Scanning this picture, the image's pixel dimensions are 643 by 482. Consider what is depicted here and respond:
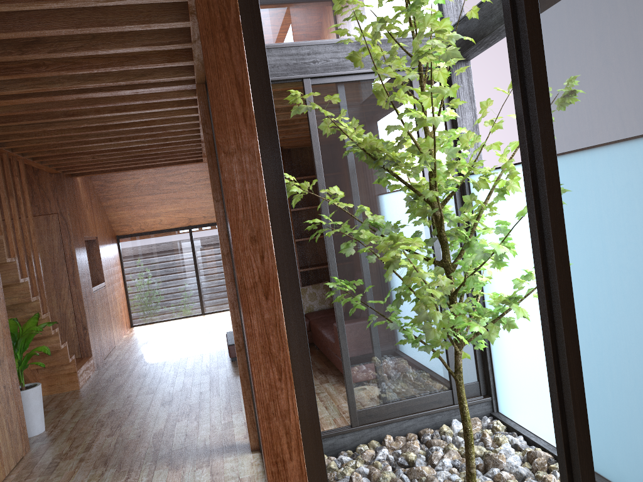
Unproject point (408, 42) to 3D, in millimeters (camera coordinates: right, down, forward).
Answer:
(510, -1323, 3648)

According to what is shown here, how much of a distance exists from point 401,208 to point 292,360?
235cm

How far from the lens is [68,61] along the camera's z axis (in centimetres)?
279

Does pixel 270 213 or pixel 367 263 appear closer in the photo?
pixel 270 213

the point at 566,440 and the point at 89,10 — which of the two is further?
the point at 89,10

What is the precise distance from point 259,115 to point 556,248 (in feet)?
2.98

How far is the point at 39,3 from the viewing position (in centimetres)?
200

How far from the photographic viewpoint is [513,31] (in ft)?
5.23

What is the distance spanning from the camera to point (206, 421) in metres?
4.16

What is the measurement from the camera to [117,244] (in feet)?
30.4

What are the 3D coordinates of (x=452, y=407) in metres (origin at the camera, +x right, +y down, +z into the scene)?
(0.82, 1.11, 3.76)

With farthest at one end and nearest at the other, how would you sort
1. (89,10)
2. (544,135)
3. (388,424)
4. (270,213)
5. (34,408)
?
(34,408)
(388,424)
(89,10)
(544,135)
(270,213)

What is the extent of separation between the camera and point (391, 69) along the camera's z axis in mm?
2388

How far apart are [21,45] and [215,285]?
24.2 ft

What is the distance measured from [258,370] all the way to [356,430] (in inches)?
95.7

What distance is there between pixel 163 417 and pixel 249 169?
357cm

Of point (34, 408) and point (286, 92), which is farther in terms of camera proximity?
point (34, 408)

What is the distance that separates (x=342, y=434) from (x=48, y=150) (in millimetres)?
3629

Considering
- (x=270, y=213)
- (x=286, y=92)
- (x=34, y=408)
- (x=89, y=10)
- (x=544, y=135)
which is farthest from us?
(x=34, y=408)

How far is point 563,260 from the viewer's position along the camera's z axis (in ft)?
5.21

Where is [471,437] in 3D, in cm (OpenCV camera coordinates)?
(68, 93, 269)

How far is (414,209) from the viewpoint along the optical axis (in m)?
2.97

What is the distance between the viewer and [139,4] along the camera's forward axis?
232cm
